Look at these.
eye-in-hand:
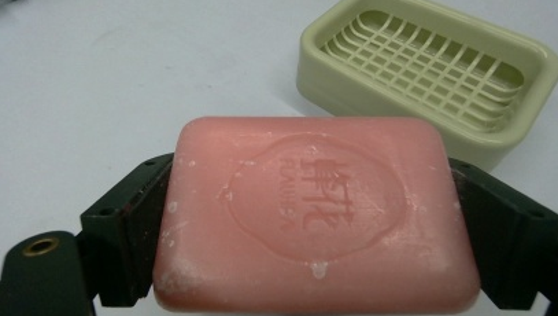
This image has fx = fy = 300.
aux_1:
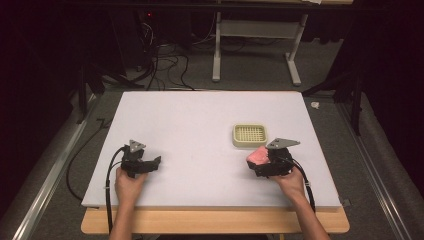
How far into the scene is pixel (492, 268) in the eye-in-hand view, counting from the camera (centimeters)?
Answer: 7
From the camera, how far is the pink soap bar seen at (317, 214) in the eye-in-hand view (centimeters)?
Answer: 7
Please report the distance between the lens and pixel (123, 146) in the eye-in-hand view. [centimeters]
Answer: 18
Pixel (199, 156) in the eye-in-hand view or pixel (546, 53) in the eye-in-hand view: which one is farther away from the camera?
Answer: pixel (546, 53) in the eye-in-hand view
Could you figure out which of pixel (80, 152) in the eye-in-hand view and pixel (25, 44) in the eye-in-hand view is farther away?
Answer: pixel (25, 44) in the eye-in-hand view
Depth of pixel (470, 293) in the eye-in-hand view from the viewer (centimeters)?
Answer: 7
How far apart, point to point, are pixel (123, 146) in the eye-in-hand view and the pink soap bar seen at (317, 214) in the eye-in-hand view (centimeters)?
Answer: 15
